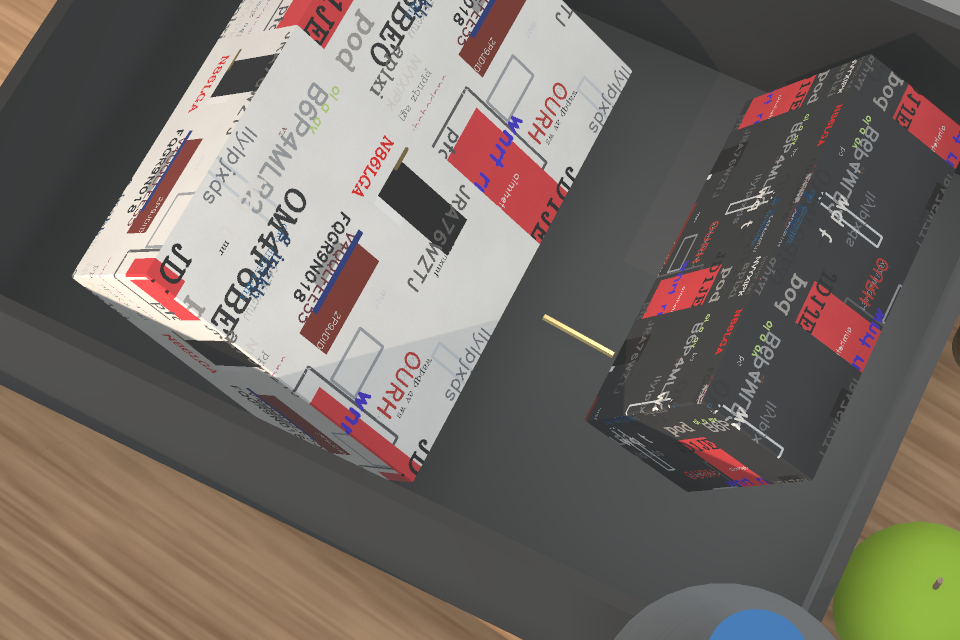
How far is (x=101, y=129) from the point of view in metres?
1.001

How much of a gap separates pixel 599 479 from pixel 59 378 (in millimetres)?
242

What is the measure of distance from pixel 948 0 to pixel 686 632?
1.042m

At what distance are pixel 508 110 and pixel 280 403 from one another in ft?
0.542

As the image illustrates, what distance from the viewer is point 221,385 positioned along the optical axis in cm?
90.8

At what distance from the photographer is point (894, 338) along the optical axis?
97.6 cm

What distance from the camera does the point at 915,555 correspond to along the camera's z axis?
873 millimetres

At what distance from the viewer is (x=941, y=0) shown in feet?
5.254

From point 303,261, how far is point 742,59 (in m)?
0.262

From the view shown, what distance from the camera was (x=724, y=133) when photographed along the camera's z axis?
101.6 centimetres

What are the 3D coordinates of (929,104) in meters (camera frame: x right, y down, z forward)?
(0.194, -0.093, 0.915)

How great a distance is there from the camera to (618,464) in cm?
95.3

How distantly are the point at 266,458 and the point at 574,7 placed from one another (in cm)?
30.6

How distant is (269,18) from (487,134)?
10.9 cm

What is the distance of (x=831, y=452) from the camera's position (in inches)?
37.61

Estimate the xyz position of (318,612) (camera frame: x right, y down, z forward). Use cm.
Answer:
(-7.1, 12.8, 93.1)

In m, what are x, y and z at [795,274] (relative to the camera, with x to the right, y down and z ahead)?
(0.130, -0.019, 0.873)

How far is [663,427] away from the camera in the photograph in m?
0.890
